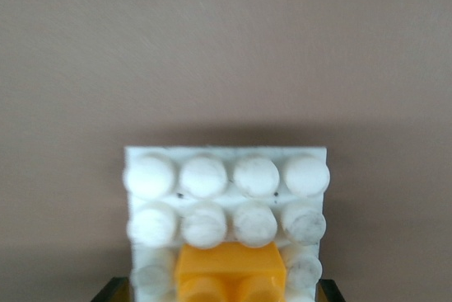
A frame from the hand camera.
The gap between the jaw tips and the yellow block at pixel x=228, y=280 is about 0.3cm.
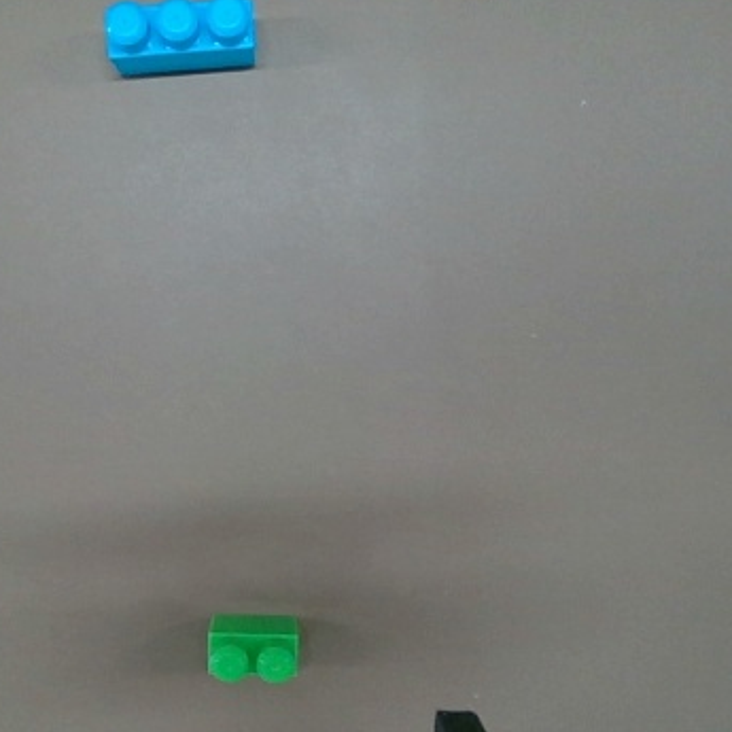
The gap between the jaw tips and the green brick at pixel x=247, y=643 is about 41.4cm.
